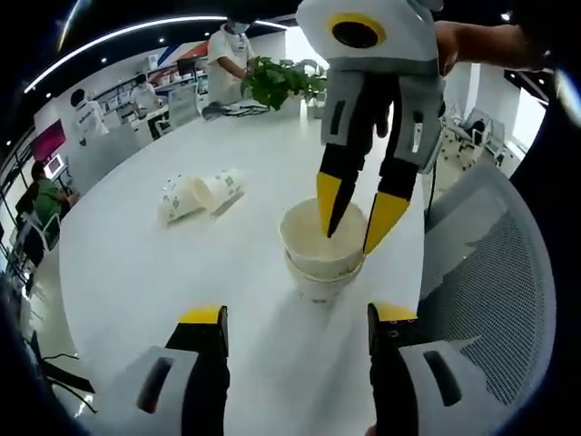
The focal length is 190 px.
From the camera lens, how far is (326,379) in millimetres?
158

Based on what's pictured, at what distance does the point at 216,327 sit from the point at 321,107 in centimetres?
89.0

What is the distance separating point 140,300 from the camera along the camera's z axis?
21.4 cm

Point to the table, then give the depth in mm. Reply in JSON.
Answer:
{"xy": [136, 263], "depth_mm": 262}

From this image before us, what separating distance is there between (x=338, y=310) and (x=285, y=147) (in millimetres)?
469

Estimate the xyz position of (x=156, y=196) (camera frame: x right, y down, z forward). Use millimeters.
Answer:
(-362, -57, 405)

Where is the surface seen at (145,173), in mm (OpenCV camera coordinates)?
(-524, -157, 511)

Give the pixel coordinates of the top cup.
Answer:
(323, 238)

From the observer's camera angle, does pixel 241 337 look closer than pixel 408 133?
No

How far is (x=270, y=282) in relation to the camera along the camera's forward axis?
0.251 metres

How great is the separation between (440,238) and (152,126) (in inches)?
122.87

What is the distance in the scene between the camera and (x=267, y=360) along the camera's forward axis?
176 mm

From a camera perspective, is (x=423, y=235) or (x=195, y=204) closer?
(x=423, y=235)

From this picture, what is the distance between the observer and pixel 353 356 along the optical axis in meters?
0.175

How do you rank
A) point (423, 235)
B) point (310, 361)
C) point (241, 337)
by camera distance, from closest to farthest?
point (310, 361), point (241, 337), point (423, 235)

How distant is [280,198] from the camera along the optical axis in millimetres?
376

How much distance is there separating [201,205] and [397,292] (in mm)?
367

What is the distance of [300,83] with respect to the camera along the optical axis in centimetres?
65.1

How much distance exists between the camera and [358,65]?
3.63 inches
